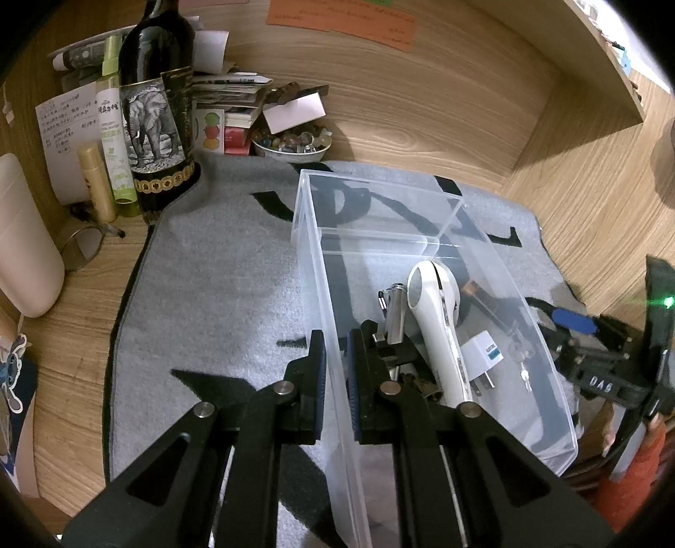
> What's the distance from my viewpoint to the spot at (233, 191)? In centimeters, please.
26.2 cm.
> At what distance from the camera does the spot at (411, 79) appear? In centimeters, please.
30.4 cm.
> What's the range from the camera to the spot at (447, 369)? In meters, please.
0.159 m.
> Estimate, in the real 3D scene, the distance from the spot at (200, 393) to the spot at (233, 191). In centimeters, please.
21.1 cm.
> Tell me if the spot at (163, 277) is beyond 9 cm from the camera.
Yes.
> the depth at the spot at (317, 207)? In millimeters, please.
212 mm.
